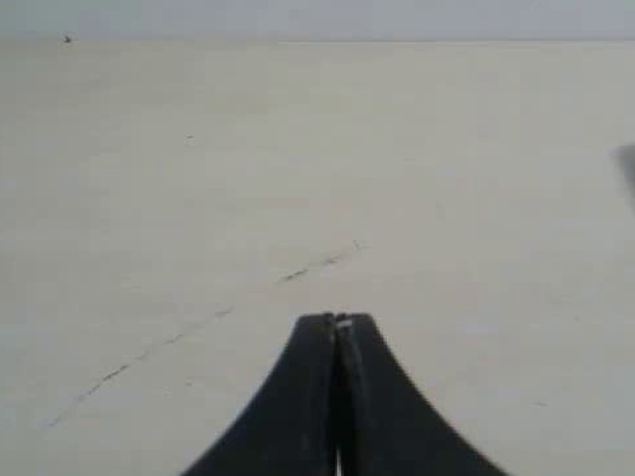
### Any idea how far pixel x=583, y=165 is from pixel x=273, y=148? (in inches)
9.1 in

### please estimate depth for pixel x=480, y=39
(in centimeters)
66.3 cm

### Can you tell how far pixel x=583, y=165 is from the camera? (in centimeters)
47.5 cm

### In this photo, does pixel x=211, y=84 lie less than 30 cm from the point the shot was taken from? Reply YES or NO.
NO

